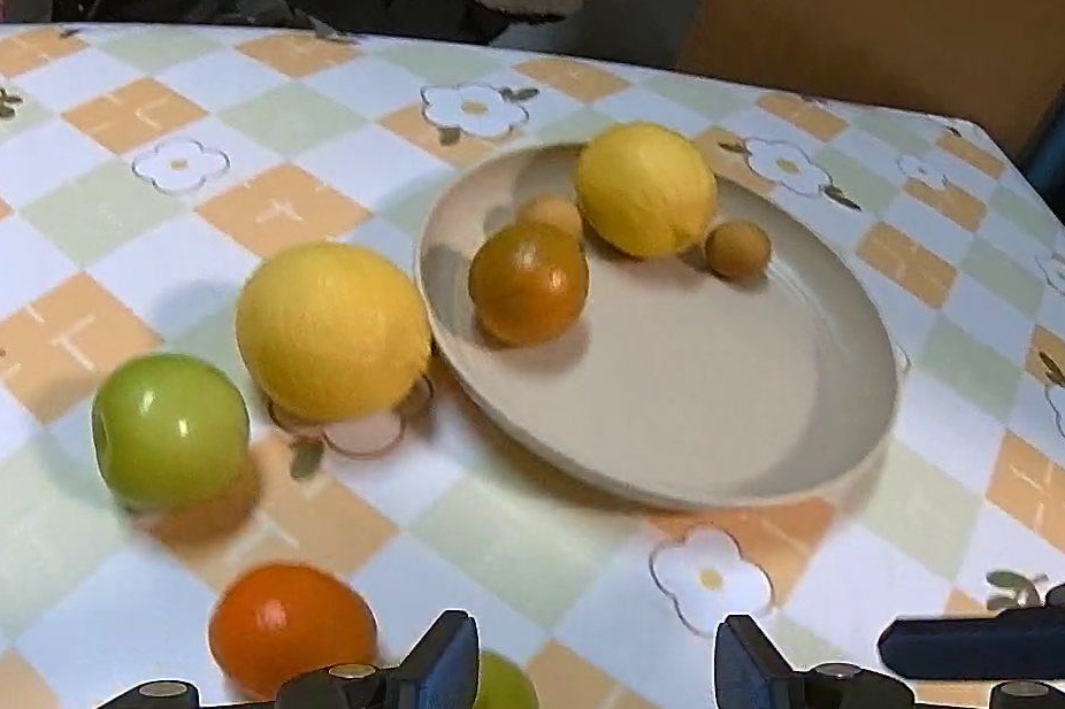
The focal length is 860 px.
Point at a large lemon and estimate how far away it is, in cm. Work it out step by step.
Location: (334, 334)
Endpoints: (313, 244), (351, 418)
Span in pixels = √((351 - 313)² + (418 - 244)²) = 178 px
Actual span ≈ 5.4 cm
Depth = focal length × actual span / span in pixels = 860 × 5.4 / 178 = 26.1 cm
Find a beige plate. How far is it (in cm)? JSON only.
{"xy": [691, 392], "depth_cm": 32.5}
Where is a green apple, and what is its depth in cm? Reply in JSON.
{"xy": [167, 413], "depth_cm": 21.1}
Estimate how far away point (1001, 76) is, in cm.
61.9
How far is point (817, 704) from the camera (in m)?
0.11
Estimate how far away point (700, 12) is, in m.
0.66
